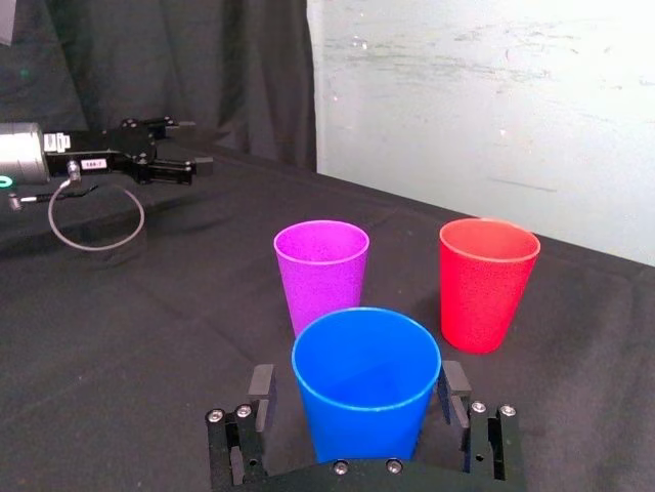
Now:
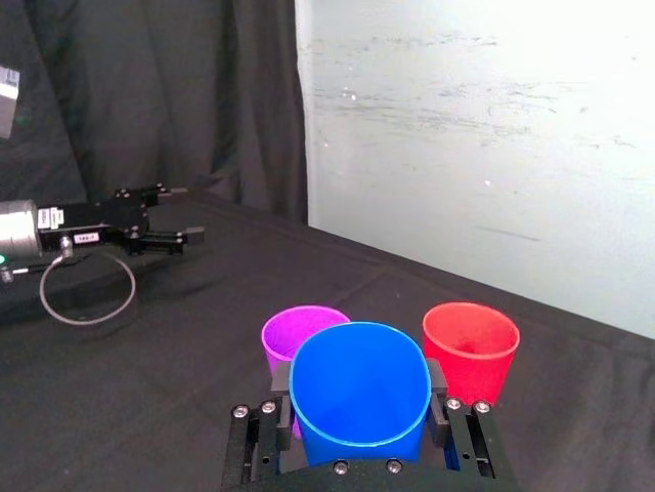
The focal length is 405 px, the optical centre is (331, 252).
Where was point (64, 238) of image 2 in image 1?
[72, 162]
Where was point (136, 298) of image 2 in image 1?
[145, 231]
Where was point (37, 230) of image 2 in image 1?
[43, 153]
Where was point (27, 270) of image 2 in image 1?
[35, 198]
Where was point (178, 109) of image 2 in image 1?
[184, 57]
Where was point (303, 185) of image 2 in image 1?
[312, 140]
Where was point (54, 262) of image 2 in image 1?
[62, 186]
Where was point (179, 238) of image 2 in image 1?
[188, 166]
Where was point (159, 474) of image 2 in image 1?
[171, 381]
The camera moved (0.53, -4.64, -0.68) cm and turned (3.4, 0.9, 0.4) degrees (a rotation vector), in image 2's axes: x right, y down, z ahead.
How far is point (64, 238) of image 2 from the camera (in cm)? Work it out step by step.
Match in image 1: (72, 162)
Lens distortion: small
Without the rotation = (72, 162) rotated by (-3.4, -0.9, -0.4) degrees = (65, 188)
Parallax in y = 188 - 238 = -50 px
Pixels from centre = 188 - 252 = -64 px
Depth = (focal length * move down - pixels from centre * move ahead) / parallax = (405 * (-4.64) - (-64) * (-0.68)) / (-50) = (-1879.2 - 43.52) / (-50) = -1922.72 / (-50) = 38.5 cm
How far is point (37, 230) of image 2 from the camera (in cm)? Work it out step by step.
Match in image 1: (43, 153)
Lens distortion: small
Without the rotation = (43, 153) rotated by (-3.4, -0.9, -0.4) degrees = (36, 179)
Parallax in y = 179 - 230 = -51 px
Pixels from centre = 179 - 252 = -73 px
Depth = (focal length * move down - pixels from centre * move ahead) / parallax = (405 * (-4.64) - (-73) * (-0.68)) / (-51) = (-1879.2 - 49.64) / (-51) = -1928.84 / (-51) = 37.8 cm
